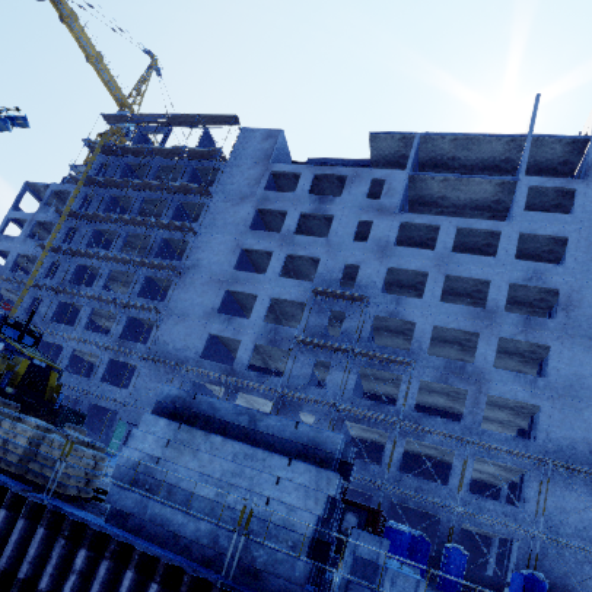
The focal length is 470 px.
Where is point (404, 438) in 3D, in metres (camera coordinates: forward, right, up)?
(29.93, 6.80, -9.15)

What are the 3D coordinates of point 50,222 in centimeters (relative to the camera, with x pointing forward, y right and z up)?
(4638, -2534, 753)

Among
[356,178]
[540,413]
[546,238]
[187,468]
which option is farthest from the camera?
[356,178]

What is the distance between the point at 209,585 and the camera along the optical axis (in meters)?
6.74

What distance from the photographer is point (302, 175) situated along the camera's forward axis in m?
41.8

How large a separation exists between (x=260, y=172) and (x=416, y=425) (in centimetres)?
2591

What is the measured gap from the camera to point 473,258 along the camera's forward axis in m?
34.9

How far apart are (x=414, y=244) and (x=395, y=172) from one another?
5.90m

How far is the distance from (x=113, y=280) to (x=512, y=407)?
36.7 m

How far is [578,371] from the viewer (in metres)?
30.1

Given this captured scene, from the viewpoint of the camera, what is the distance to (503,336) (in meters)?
31.9

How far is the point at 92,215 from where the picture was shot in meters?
43.5

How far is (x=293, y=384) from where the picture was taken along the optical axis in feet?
108

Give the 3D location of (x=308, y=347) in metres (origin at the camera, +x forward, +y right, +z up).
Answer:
(33.89, 0.77, -3.85)

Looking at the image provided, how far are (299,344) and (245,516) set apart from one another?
2670 centimetres

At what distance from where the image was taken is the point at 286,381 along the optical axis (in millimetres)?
33232

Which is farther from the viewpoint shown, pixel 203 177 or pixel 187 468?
pixel 203 177

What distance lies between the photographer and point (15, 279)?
1623 inches

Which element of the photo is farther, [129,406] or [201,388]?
[201,388]

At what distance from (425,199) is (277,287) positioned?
1484 cm

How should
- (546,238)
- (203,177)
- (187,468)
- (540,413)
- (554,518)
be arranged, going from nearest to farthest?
(187,468)
(554,518)
(540,413)
(546,238)
(203,177)

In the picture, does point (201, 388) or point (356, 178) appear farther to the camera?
point (356, 178)

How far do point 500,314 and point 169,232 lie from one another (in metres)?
27.5
